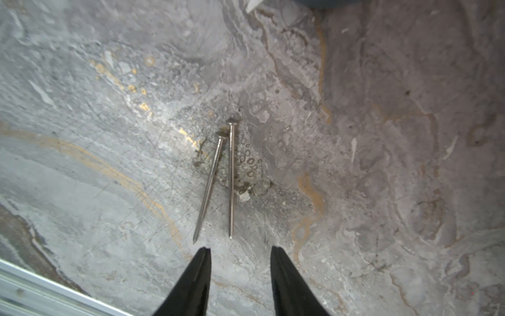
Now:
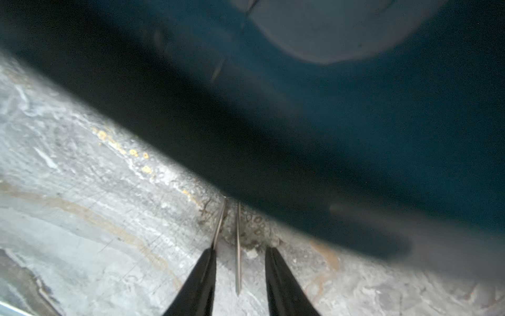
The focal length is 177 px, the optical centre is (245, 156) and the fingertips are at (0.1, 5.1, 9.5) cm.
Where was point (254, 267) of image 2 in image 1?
[246, 211]
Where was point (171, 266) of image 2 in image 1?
[167, 211]
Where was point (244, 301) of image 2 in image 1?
[236, 247]
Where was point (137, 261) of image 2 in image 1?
[134, 206]
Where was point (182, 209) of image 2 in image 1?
[179, 150]
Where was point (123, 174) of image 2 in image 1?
[121, 111]
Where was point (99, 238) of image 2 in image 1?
[96, 182]
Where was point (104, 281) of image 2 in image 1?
[99, 229]
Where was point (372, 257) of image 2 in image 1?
[353, 199]
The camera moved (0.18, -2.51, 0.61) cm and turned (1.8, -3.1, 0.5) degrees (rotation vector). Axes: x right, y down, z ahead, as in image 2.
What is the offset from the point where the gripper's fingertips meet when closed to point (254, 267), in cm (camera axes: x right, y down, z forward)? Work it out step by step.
Match in image 1: (246, 211)
Lens distortion: small
Without the rotation = (246, 211) rotated by (-1.8, 3.1, -0.5) degrees = (256, 217)
Shift in y = 217 − 267 = -50 px
Pixels from centre = 217 − 156 = 61 px
Depth = (focal length × move down − pixels from centre × move ahead) / shift = (177 × (-2.51) − 61 × 0.61) / (-50) = (-444.27 − 37.21) / (-50) = -481.48 / (-50) = 9.6 cm
Right of the camera ≈ 0.5 cm
Down from the camera ≈ 5.6 cm
From the fingertips = (right, down, depth) − fingertips = (0.5, 5.6, 9.6) − (0.1, 5.1, 9.5) = (0.4, 0.5, 0.1) cm
If I closed now, would that point be between the fingertips? yes
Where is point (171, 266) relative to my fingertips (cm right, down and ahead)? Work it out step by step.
Match in image 1: (167, 211)
Lens distortion: small
Without the rotation = (167, 211) rotated by (-1.8, 3.1, -0.5) degrees = (178, 217)
Shift in y = 217 − 266 = -49 px
Pixels from centre = 217 − 156 = 61 px
Depth = (focal length × move down − pixels from centre × move ahead) / shift = (177 × (-2.51) − 61 × 0.61) / (-49) = (-444.27 − 37.21) / (-49) = -481.48 / (-49) = 9.8 cm
Right of the camera ≈ -4.1 cm
Down from the camera ≈ 5.7 cm
From the fingertips = (right, down, depth) − fingertips = (-4.1, 5.7, 9.8) − (0.1, 5.1, 9.5) = (-4.2, 0.6, 0.3) cm
If I closed now, would that point be between the fingertips? maybe
